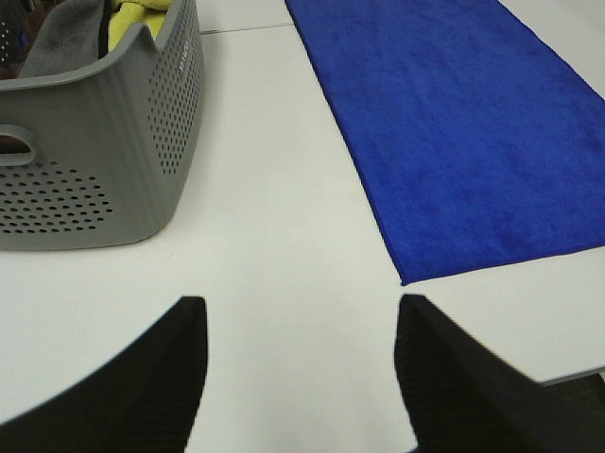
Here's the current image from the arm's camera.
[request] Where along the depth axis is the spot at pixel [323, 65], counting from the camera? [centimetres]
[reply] The camera is 63.4 cm from the spot at pixel [323, 65].
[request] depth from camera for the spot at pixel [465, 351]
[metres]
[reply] The spot at pixel [465, 351] sits about 0.089 m away.
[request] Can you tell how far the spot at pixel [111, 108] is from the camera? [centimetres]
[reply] It's roughly 33.7 cm from the lens.
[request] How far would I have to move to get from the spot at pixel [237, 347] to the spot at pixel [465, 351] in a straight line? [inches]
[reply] Roughly 12.3 in in a straight line.
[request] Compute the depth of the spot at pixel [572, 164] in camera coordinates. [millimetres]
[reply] 507 mm from the camera.
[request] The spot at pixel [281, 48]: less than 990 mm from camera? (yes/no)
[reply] Yes
